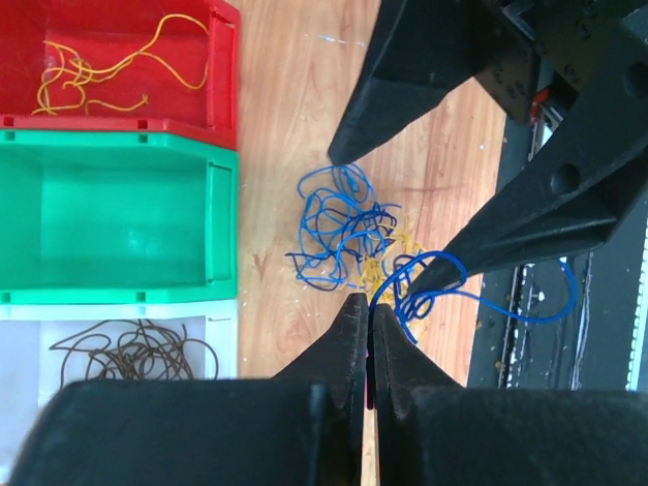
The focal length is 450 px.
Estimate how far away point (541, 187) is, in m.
0.130
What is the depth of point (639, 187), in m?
0.133
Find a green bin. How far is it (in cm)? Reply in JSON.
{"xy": [95, 212], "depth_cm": 38.1}
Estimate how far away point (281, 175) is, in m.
0.401
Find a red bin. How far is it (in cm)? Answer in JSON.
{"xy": [12, 28], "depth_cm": 33.8}
